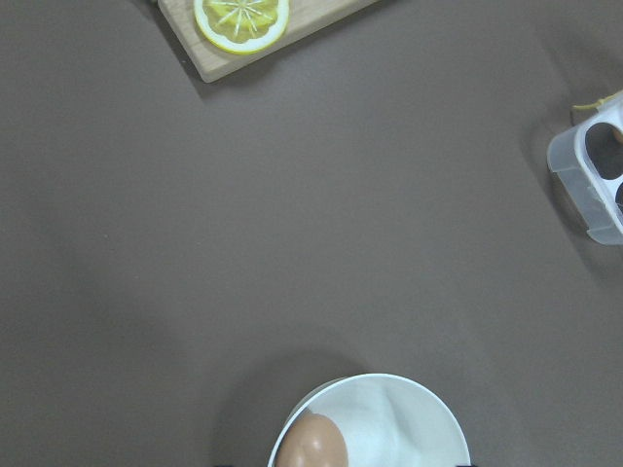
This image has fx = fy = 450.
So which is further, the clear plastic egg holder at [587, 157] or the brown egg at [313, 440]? the clear plastic egg holder
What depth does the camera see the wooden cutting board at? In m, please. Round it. around 0.30 m
